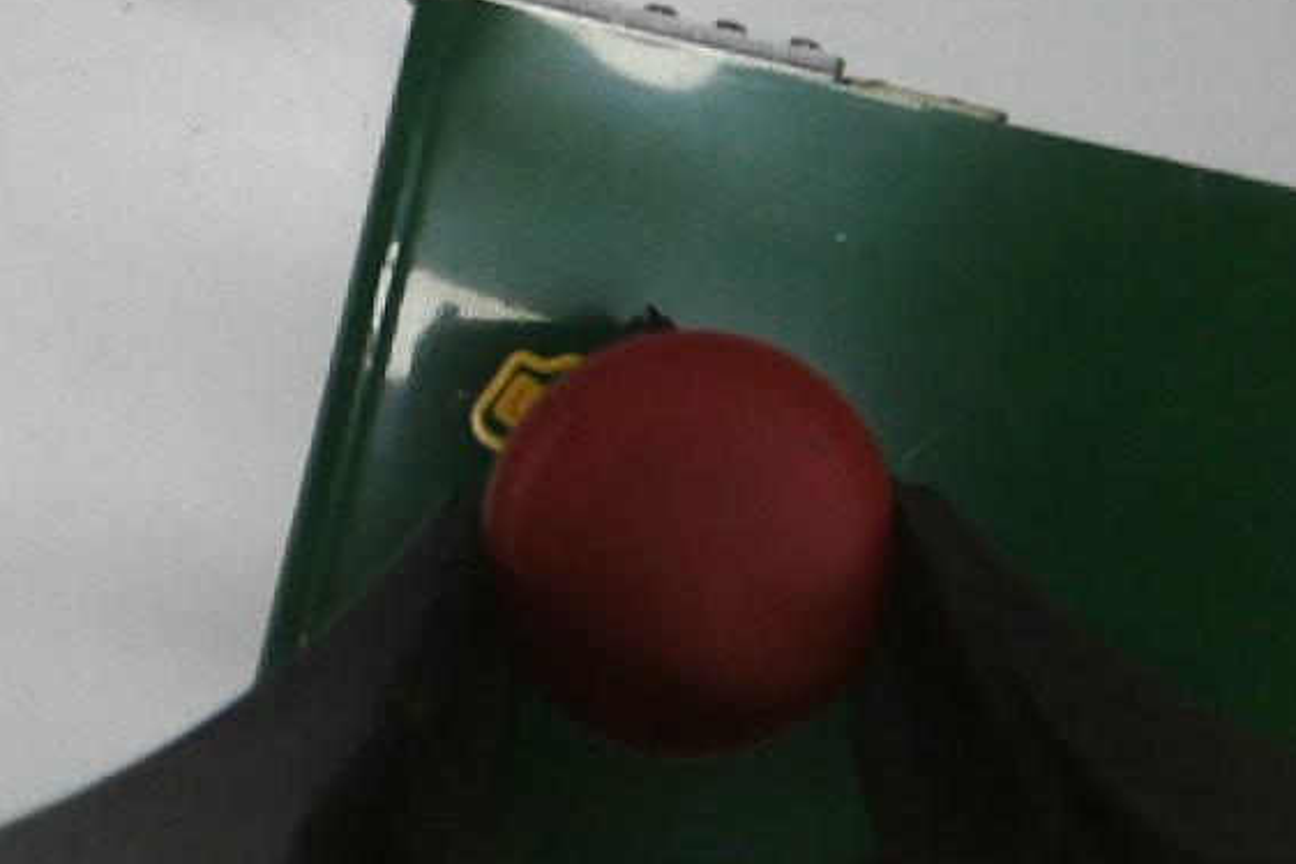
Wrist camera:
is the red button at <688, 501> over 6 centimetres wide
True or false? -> false
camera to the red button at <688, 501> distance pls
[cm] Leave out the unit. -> 10.5
